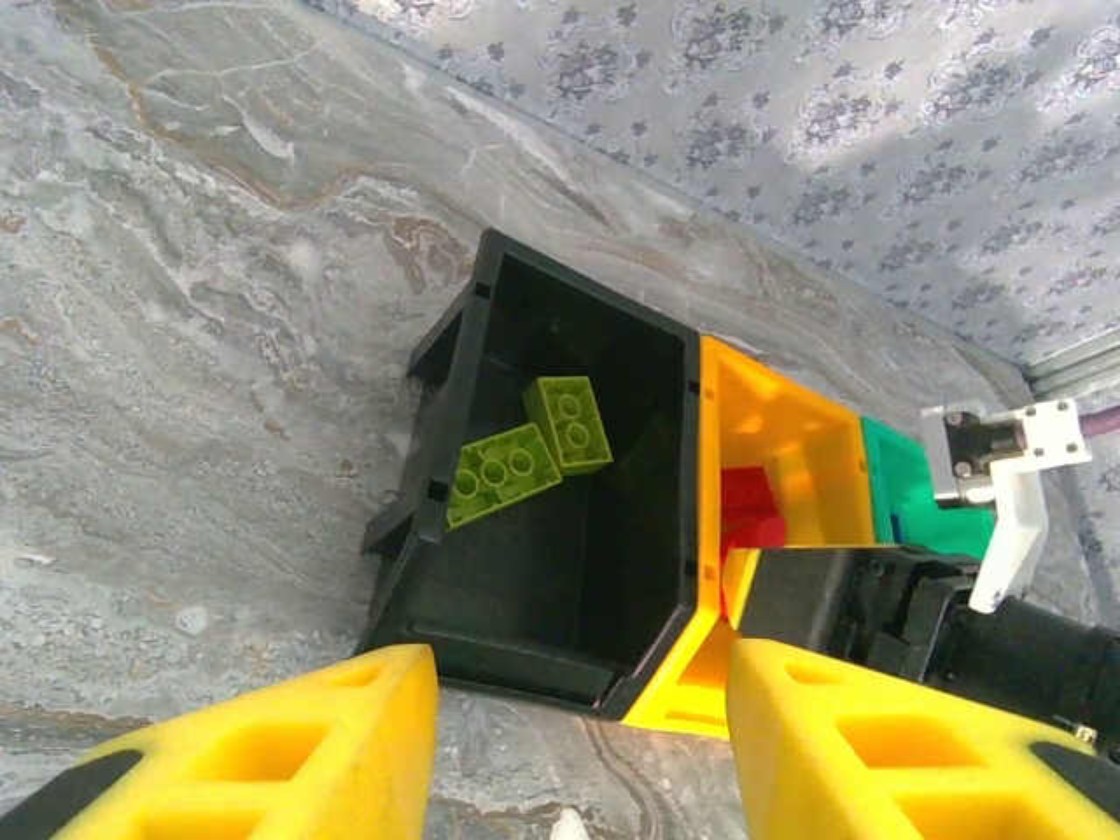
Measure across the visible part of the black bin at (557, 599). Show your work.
Real size ≈ 18.1 cm
Opposite edges: (498, 693), (604, 287)
Size in the image = √((604 − 498)² + (693 − 287)²) = 420 px
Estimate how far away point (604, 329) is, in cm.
33.4
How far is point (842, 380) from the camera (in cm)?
54.6
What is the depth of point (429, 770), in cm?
9.0
